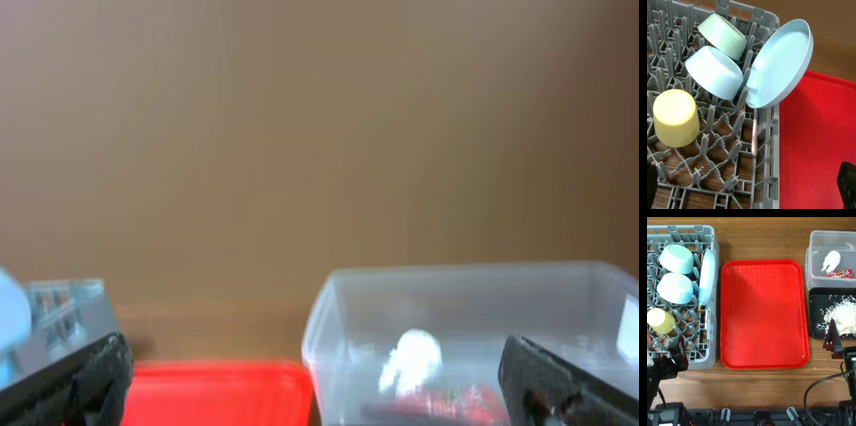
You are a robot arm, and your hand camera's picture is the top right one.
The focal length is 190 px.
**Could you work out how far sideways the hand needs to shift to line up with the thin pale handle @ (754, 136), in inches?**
0.5 in right, roughly.

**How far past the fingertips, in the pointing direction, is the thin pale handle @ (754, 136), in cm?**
About 23.2 cm, forward only.

